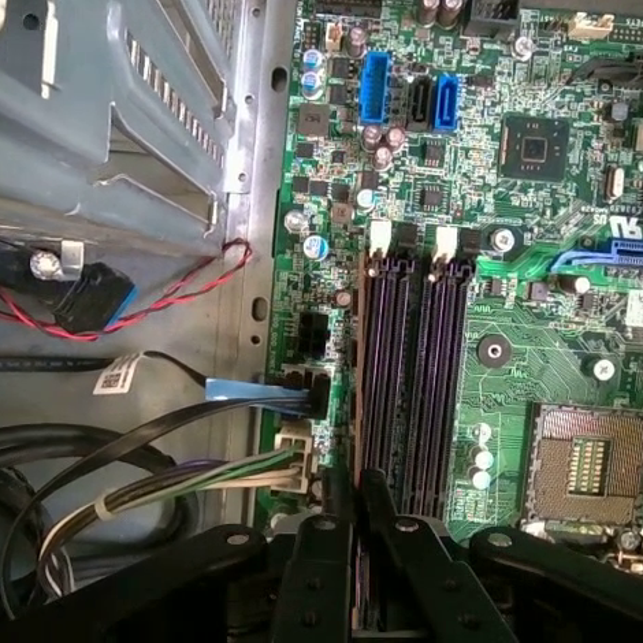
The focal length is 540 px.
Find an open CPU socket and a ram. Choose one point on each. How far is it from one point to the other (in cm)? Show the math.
Open CPU socket: pixel (582, 465), depth ~ 19.3 cm
Ram: pixel (356, 383), depth ~ 18.4 cm
Offset across the image ~ 8.8 cm
Depth offset = 19.3 - 18.4 = 0.9 cm
Distance = sqrt(offset across the image**2 + depth offset**2) = sqrt(8.8**2 + 0.9**2) = 8.8 cm
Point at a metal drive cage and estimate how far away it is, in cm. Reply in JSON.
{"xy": [56, 110], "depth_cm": 6.9}
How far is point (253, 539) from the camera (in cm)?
10.4
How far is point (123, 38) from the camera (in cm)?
9.0
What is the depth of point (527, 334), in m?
0.19
